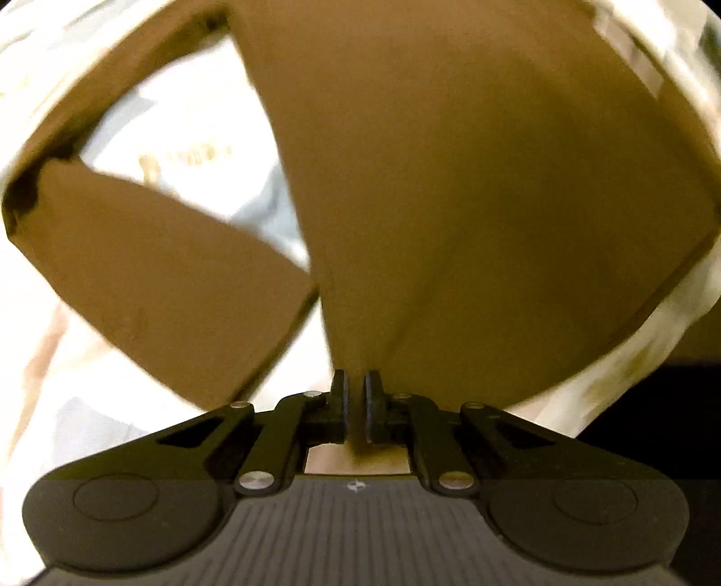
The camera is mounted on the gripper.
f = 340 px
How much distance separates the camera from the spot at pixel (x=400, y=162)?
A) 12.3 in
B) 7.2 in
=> B)
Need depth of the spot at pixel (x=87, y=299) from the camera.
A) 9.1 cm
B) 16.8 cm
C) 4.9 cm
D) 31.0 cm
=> B)
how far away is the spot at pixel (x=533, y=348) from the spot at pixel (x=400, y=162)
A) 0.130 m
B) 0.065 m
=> A)
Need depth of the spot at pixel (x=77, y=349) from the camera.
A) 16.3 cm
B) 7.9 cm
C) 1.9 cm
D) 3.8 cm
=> A)
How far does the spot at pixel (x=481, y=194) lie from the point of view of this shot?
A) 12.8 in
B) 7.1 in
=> B)
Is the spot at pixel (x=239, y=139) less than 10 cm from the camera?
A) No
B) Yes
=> A)
